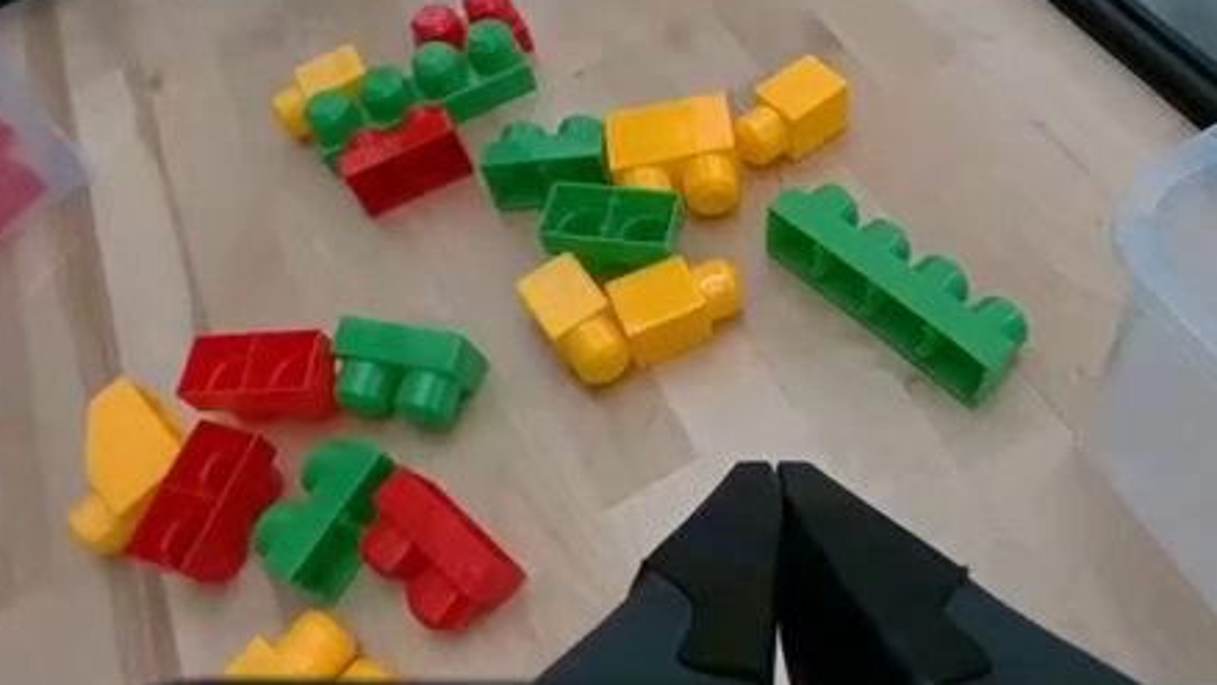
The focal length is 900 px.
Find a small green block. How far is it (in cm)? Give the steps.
Pixel: (533, 159)
Endpoints: (482, 169), (604, 157)
Span in the image = sqrt((604 - 482)**2 + (169 - 157)**2) = 123 px
Real span ~ 6.4 cm
Depth = focal length * real span / span in the image = 900 * 6.4 / 123 = 46.8 cm
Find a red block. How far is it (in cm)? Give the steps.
Pixel: (428, 547)
Endpoints: (376, 499), (487, 611)
Span in the image = sqrt((487 - 376)**2 + (611 - 499)**2) = 158 px
Real span ~ 6.5 cm
Depth = focal length * real span / span in the image = 900 * 6.5 / 158 = 37.0 cm
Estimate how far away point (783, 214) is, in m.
0.415
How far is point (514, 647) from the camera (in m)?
0.360
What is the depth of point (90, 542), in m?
0.385
